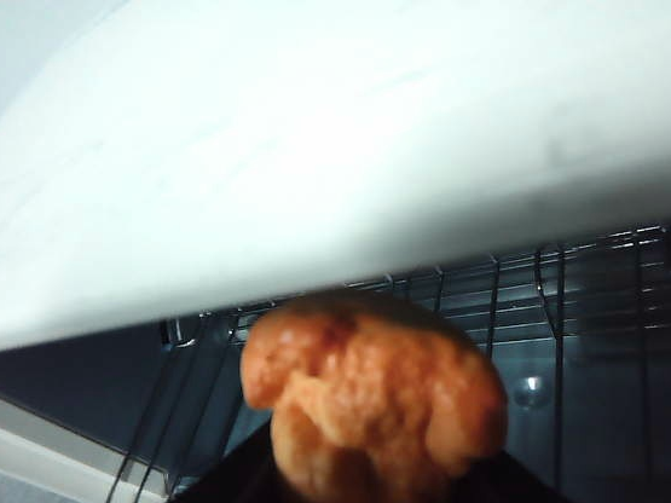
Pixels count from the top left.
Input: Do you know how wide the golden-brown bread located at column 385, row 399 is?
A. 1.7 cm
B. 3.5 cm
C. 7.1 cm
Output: B
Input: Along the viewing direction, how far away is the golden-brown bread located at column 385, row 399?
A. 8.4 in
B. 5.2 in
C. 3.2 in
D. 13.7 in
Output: C
